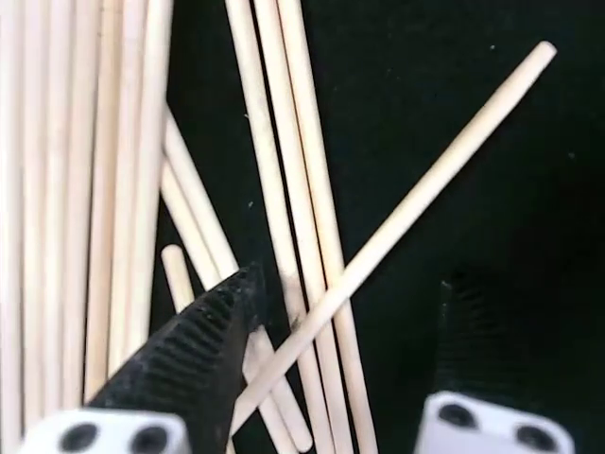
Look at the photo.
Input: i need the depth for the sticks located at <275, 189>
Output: ~120mm
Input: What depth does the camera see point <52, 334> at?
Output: ~127mm
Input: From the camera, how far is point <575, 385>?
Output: ~131mm
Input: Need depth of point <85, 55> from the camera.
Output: ~113mm
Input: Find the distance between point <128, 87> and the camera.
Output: ~114mm
